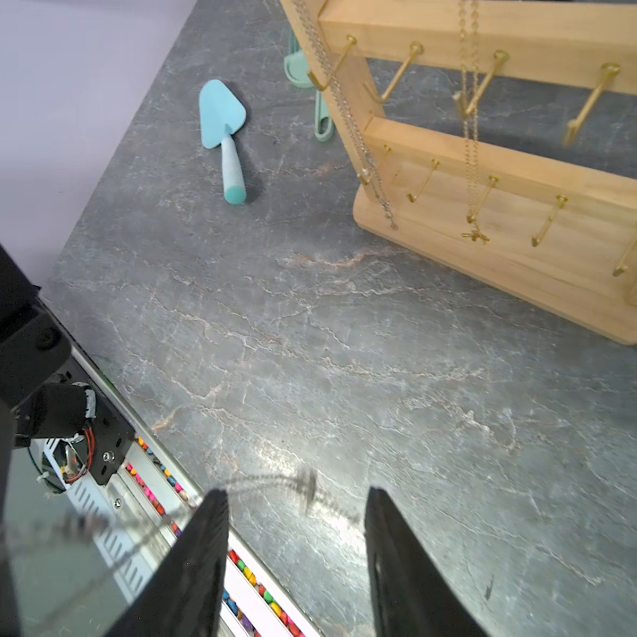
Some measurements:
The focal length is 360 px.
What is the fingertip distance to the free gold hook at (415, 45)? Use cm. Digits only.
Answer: 19.6
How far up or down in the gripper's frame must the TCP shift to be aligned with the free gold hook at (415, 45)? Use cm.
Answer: up 11.7
